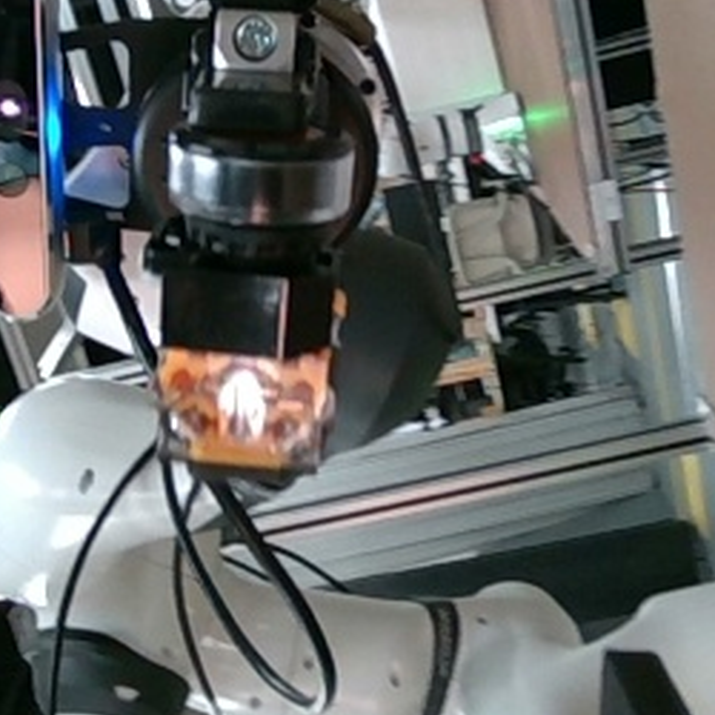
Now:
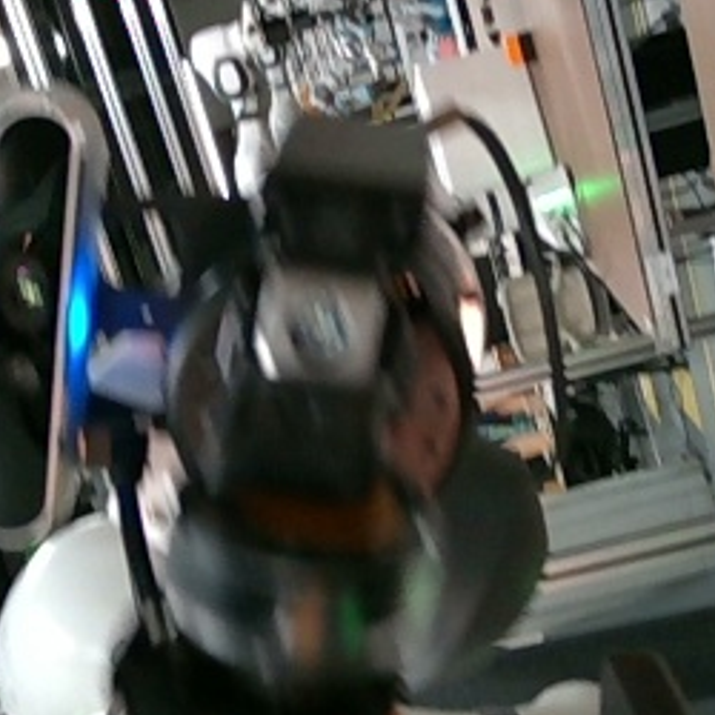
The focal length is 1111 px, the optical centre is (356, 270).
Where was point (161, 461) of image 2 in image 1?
moved
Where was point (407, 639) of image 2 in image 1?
moved
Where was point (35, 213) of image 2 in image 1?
moved
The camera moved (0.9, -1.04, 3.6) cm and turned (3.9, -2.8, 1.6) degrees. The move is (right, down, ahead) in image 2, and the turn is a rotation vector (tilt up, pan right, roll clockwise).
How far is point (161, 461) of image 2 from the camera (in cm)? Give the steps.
In image 1: it moved, so can't triangulate
Depth by eye: about 29.2 cm
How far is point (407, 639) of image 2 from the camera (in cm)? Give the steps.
In image 1: it moved, so can't triangulate
Depth by eye: about 27.7 cm
